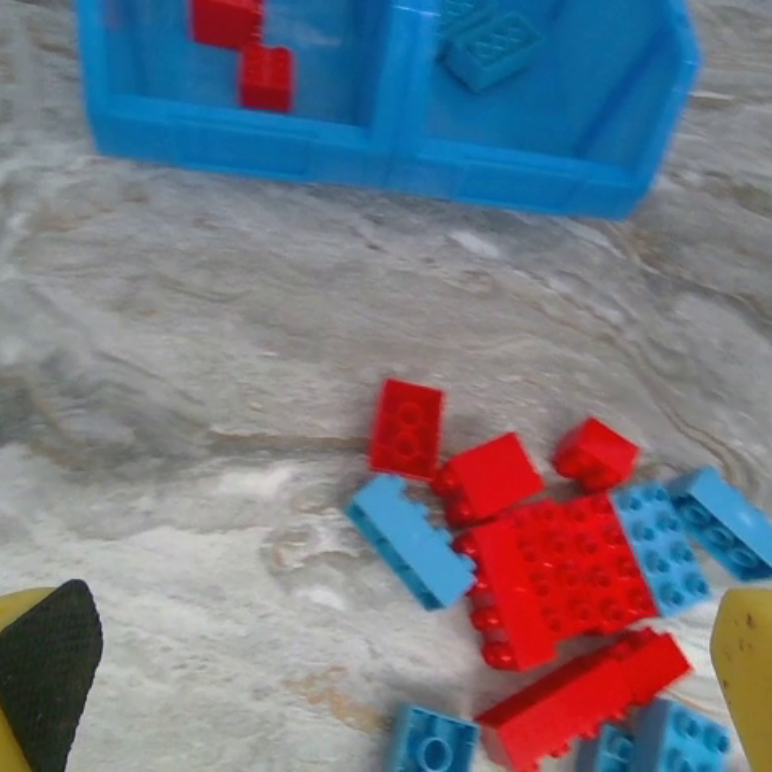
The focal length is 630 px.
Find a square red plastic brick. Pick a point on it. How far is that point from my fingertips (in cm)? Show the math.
Where the fingertips would meet: pixel (399, 624), depth: about 9.3 cm
Square red plastic brick: pixel (266, 68), depth: about 37.6 cm
Ahead = object depth - fingertip depth = 37.6 - 9.3 = 28.3 cm
Right of the fingertips: about -7.6 cm
Down from the fingertips: about -22.6 cm
Straight-line distance = sqrt(ahead^2 + right^2 + down^2) = sqrt(28.3^2 + (-7.6)^2 + (-22.6)^2) = 37.0 cm
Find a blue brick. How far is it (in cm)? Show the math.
Location: (438, 574)
Edge pixels: (365, 487), (460, 597)
Size in pixels = sqrt((460 - 365)^2 + (597 - 487)^2) = 145 px
Actual size: about 6.3 cm
Depth = focal length * actual size / size in pixels = 630 * 6.3 / 145 = 27.4 cm
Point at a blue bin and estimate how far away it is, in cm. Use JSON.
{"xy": [566, 137], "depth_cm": 43.3}
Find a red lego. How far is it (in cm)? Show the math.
Location: (409, 414)
Edge pixels: (399, 474), (416, 385)
Size in pixels = sqrt((416 - 399)^2 + (474 - 385)^2) = 91 px
Actual size: about 4.5 cm
Depth = focal length * actual size / size in pixels = 630 * 4.5 / 91 = 31.2 cm
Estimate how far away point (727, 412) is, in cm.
38.0
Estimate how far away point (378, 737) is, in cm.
27.6
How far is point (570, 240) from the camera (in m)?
0.406
